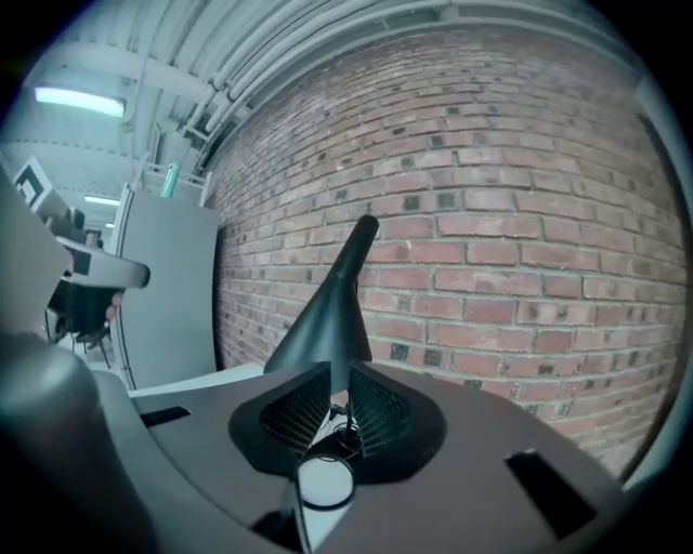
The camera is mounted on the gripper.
How far apart, point to point, are the lamp @ [331, 303] and the spot at pixel [301, 165]? -> 592 millimetres
For this image, determine the depth of the spot at pixel [345, 173]. -> 440 millimetres
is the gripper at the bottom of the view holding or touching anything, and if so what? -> the black fingers seem to be at or around a small white and black item, but it's hard to tell whether they're actually gripping it.
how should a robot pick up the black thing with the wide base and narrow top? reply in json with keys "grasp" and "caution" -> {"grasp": "close the fingers gently around the narrow upper part", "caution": "keep it upright and lift slowly so the wide base doesn't knock into anything"}
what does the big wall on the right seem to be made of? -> it looks like it's made of reddish bricks with mortar between them.
